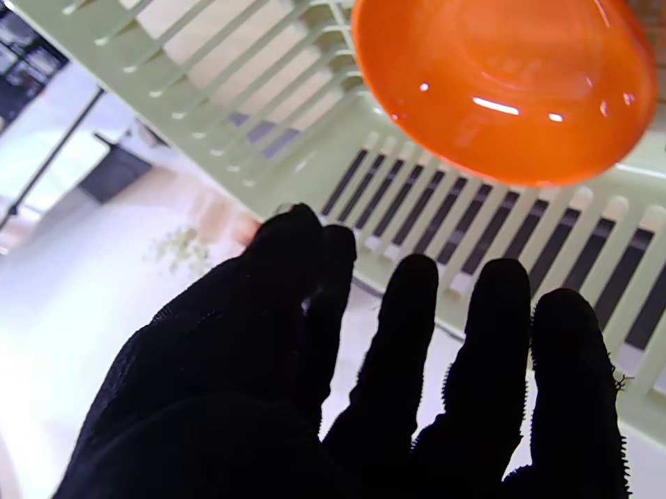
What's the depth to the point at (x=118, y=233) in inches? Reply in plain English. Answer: From the viewpoint of this photo, the point at (x=118, y=233) is 29.6 inches away.
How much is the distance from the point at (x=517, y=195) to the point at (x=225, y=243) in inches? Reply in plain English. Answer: The 3D distance between the point at (x=517, y=195) and the point at (x=225, y=243) comes to 20.3 inches.
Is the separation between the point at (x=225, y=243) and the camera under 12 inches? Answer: No
